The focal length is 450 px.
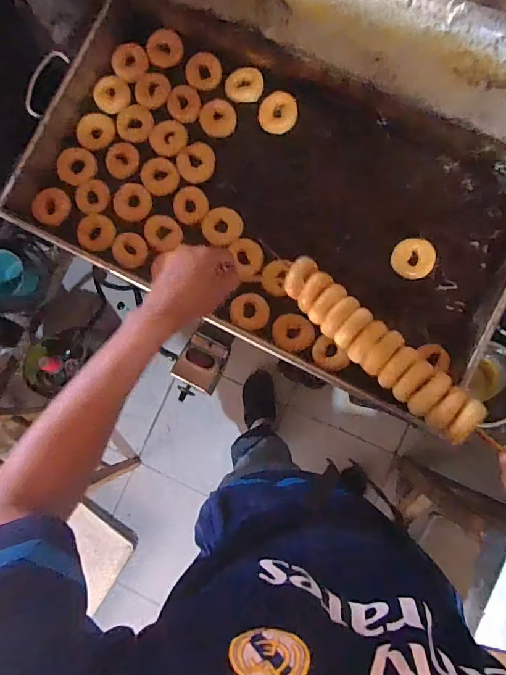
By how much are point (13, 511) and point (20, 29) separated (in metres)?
1.168

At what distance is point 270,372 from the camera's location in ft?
5.327

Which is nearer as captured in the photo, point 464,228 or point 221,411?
point 464,228

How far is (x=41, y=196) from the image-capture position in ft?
2.772

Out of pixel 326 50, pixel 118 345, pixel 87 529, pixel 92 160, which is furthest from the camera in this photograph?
pixel 87 529

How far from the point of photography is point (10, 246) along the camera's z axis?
136.4 centimetres

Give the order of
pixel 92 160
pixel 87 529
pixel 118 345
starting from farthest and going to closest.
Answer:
pixel 87 529
pixel 92 160
pixel 118 345

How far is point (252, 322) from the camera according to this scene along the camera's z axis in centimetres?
80.5

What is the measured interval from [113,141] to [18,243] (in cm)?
70.4

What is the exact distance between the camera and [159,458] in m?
1.613

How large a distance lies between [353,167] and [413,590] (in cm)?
71.6

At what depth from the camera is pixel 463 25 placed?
702 millimetres

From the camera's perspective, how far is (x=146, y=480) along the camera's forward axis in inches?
63.37

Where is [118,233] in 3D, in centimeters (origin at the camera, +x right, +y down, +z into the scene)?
(-25.5, -19.7, 84.5)

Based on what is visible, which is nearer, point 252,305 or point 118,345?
point 118,345

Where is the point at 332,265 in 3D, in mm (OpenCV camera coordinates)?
(167, -151, 937)

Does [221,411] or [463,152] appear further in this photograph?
[221,411]

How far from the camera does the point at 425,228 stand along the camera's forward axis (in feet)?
2.811

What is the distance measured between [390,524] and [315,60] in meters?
0.747

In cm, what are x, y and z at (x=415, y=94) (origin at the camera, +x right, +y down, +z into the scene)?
(27.1, -40.4, 74.3)

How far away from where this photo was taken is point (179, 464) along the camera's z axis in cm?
161.9

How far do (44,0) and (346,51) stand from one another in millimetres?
944

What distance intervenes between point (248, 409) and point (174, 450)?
1.010ft
